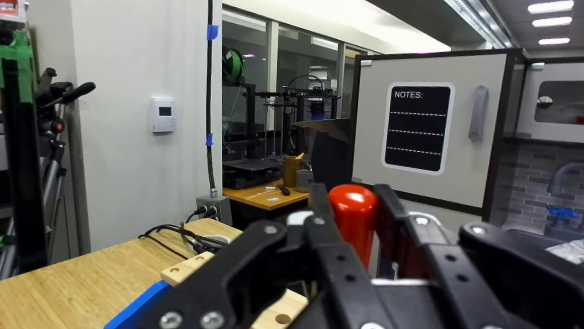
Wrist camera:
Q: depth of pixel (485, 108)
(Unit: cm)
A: 58.4 centimetres
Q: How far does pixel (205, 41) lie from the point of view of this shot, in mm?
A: 1241 millimetres
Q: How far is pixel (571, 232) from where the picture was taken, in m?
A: 0.714 metres
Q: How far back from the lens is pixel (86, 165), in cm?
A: 102.5 centimetres
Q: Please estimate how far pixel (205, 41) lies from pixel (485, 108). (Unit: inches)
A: 39.3 inches
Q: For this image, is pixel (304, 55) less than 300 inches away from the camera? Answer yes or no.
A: yes
